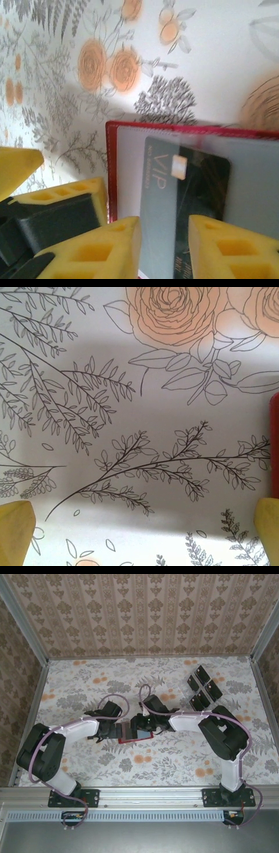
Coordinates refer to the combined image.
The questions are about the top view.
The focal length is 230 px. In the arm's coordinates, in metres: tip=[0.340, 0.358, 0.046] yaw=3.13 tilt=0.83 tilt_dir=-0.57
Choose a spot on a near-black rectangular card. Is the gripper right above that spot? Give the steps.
Near-black rectangular card: pixel (204, 174)
Going straight down, the gripper lands at: (198, 210)
Error right in the picture: about 0.004 m
Error up in the picture: about 0.018 m
Picture right, in the arm's axes = (cos(yaw), sin(yaw)) = (cos(3.13), sin(3.13)) = (-1.000, 0.012)
Picture up, in the arm's axes = (-sin(yaw), cos(yaw)) = (-0.012, -1.000)
Move = error right * picture right + error up * picture up = 0.004 * (-1.000, 0.012) + 0.018 * (-0.012, -1.000) = (-0.004, -0.018) m
Target = tip + move = (0.340, 0.358) + (-0.004, -0.018) = (0.336, 0.340) m
Length of the move = sqrt((-0.004)^2 + (-0.018)^2) = 0.018 m
Lined up (within 0.02 m)? 0.018 < 0.02, so yes
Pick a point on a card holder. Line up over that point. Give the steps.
Card holder: pixel (112, 174)
Going straight down, the gripper lands at: (198, 210)
Error right in the picture: about -0.074 m
Error up in the picture: about 0.008 m
Picture right, in the arm's axes = (cos(yaw), sin(yaw)) = (cos(3.13), sin(3.13)) = (-1.000, 0.012)
Picture up, in the arm's axes = (-sin(yaw), cos(yaw)) = (-0.012, -1.000)
Move = error right * picture right + error up * picture up = -0.074 * (-1.000, 0.012) + 0.008 * (-0.012, -1.000) = (0.074, -0.009) m
Target = tip + move = (0.340, 0.358) + (0.074, -0.009) = (0.414, 0.349) m
Length of the move = sqrt(0.074^2 + (-0.009)^2) = 0.075 m
Lined up before the move (within 0.02 m)? 0.075 >= 0.02, so no
